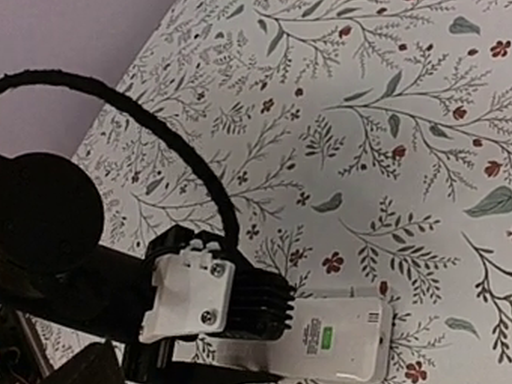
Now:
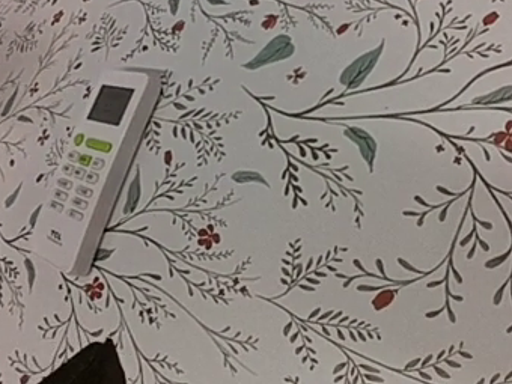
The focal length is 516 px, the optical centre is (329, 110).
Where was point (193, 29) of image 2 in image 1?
[414, 158]
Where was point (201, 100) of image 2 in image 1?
[420, 237]
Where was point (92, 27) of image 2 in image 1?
[306, 128]
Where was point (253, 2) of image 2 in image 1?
[476, 143]
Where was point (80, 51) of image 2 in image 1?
[293, 151]
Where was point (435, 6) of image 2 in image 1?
out of view
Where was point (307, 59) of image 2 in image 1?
out of view
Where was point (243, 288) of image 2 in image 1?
out of view
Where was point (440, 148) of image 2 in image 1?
out of view
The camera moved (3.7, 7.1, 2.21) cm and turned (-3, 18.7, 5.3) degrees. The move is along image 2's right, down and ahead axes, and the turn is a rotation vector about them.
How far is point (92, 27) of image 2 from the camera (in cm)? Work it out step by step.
Same point in image 1: (306, 128)
Lens distortion: too large to triangulate
Depth by eye ~ 40.1 cm
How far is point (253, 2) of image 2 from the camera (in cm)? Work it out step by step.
Same point in image 1: (476, 143)
Lens distortion: small
Without the rotation = (476, 143) rotated by (3, -18.7, -5.3) degrees = (305, 109)
Disparity in y = 109 - 2 = 107 px
Pixels from centre = 109 - 110 = -1 px
Depth = (focal length * move down - pixels from centre * move ahead) / disparity = (516 * 7.1 - (-1) * 2.21) / 107 = (3663.6 - (-2.21)) / 107 = 3665.81 / 107 = 34.3 cm
